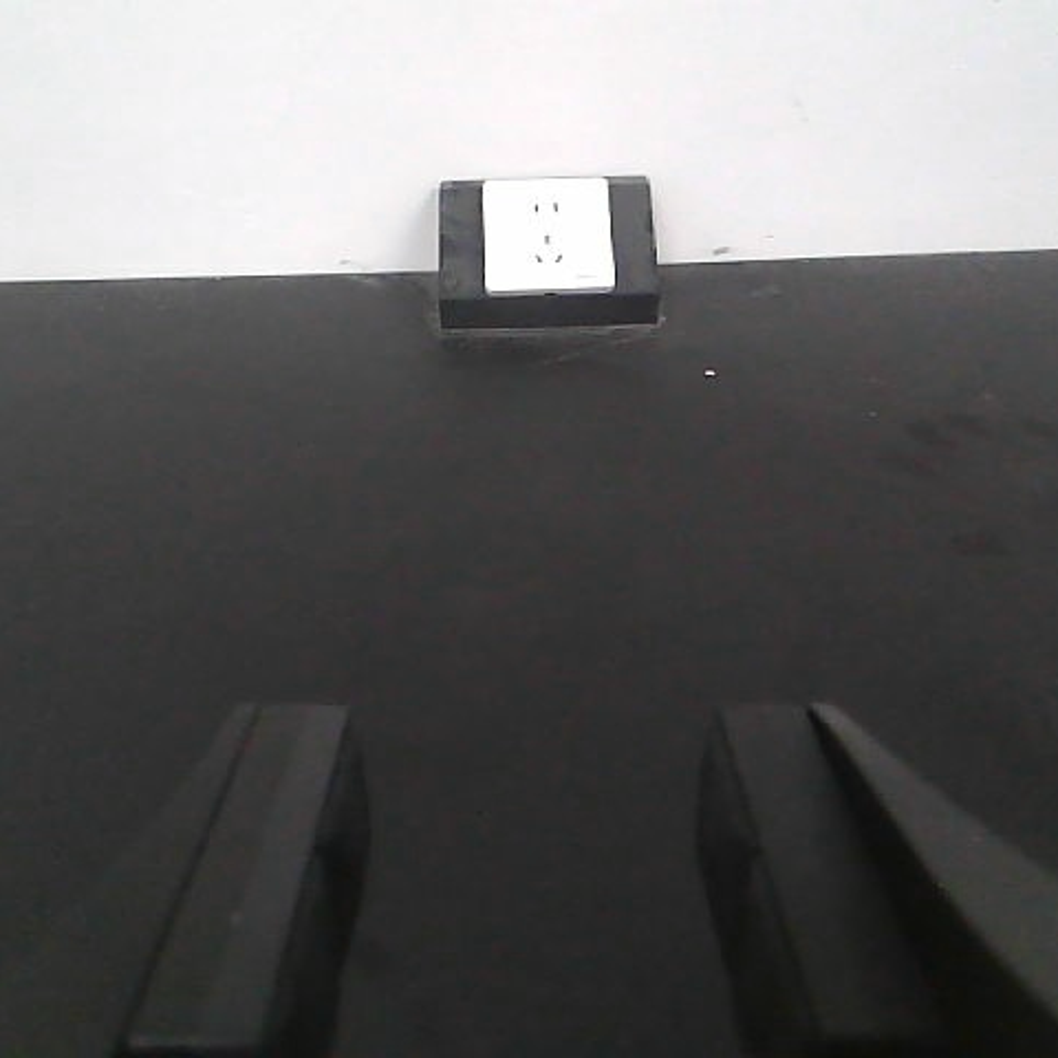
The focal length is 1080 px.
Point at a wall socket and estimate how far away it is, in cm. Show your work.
Location: (549, 243)
Edge pixels: (483, 236), (611, 236)
Size in the image = 611 − 483 = 128 px
True size ≈ 8.6 cm
Distance from the camera = focal length × true size ÷ size in the image = 1080 × 8.6 ÷ 128 = 72.6 cm
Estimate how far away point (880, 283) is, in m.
0.77
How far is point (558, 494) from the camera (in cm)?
58.9
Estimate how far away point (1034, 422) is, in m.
0.63
